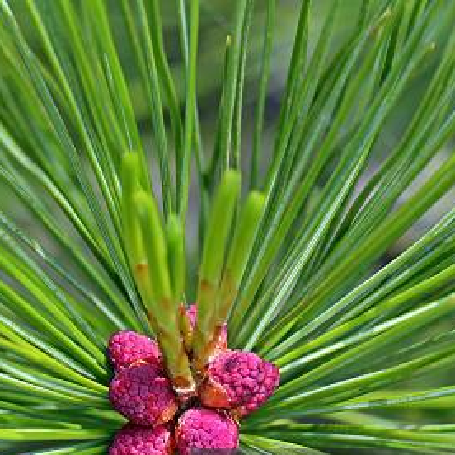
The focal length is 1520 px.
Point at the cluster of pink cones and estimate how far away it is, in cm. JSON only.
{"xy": [178, 412], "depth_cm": 23.5}
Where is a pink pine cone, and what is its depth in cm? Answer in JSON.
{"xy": [239, 381], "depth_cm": 22.6}
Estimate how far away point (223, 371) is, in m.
0.228
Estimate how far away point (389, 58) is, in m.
0.230
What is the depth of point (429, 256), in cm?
22.9
